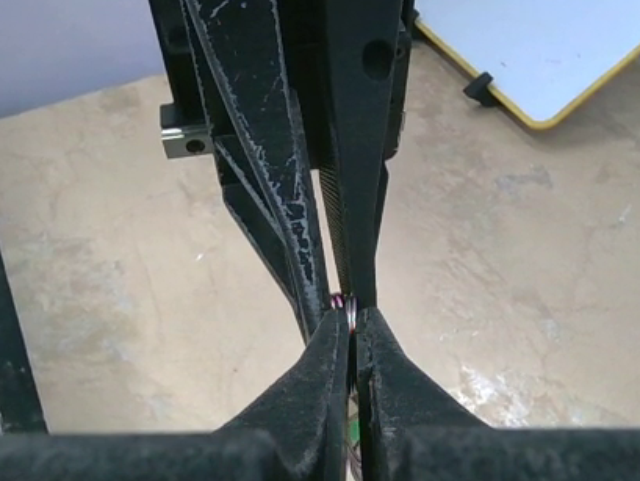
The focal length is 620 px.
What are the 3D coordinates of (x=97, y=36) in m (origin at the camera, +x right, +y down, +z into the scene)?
(-0.237, -0.218, 0.674)

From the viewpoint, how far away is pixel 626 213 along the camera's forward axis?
20.87 inches

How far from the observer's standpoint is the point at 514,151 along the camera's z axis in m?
0.594

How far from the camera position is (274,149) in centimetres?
14.4

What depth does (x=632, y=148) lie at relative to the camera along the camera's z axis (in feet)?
1.943

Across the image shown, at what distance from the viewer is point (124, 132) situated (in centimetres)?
63.6

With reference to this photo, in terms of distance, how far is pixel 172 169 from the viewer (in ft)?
1.940

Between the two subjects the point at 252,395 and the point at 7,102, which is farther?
the point at 7,102

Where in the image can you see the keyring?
(351, 311)

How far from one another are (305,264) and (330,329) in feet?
0.097

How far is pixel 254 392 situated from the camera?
0.426m

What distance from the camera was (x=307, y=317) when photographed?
0.154 meters

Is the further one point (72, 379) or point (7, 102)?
point (7, 102)

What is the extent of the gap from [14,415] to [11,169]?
0.272 meters

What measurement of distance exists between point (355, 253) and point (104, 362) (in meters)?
0.349

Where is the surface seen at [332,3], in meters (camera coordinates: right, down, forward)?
(0.003, -0.051, 0.133)

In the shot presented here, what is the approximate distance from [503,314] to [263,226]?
0.324m
